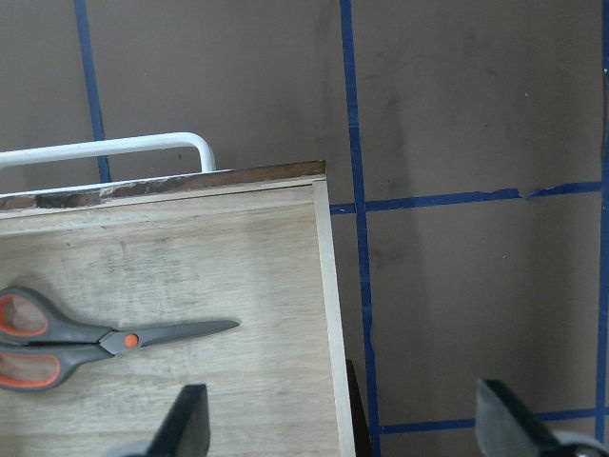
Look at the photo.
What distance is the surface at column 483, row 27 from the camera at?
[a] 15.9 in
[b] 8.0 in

[a]

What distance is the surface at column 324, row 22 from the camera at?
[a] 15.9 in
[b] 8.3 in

[a]

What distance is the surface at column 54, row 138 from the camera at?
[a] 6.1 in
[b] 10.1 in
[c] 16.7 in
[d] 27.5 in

[c]

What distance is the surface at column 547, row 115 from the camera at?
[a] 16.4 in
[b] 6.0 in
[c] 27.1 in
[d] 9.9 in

[a]

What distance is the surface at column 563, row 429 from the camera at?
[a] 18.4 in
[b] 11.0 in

[a]

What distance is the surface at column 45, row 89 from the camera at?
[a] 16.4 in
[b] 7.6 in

[a]

